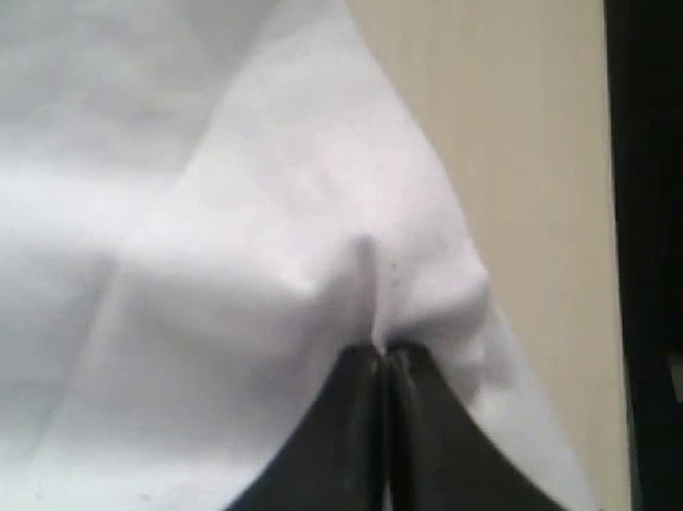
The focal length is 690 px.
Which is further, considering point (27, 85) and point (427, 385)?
point (27, 85)

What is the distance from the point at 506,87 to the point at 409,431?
89 mm

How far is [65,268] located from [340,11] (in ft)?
0.24

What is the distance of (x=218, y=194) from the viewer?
130 millimetres

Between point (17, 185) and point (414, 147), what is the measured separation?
0.245ft

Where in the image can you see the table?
(520, 75)

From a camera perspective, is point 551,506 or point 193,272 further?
point 193,272

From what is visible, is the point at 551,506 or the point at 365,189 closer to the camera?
the point at 551,506

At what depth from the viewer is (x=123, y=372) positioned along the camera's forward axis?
127 millimetres

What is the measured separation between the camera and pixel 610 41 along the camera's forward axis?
164mm

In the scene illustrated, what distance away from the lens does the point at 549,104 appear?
152 millimetres

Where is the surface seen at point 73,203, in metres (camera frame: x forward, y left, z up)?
(0.126, 0.047, 0.009)

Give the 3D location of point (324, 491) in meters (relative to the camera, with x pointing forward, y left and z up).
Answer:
(0.076, 0.002, -0.025)

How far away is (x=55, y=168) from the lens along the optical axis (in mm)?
127

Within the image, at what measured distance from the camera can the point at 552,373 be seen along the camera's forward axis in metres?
0.15

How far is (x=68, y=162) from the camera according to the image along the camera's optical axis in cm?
12.8

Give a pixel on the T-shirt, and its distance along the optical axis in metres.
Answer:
[210, 258], 0.125 metres

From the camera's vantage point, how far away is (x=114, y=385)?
12.7 centimetres

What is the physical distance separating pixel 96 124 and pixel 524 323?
95 mm
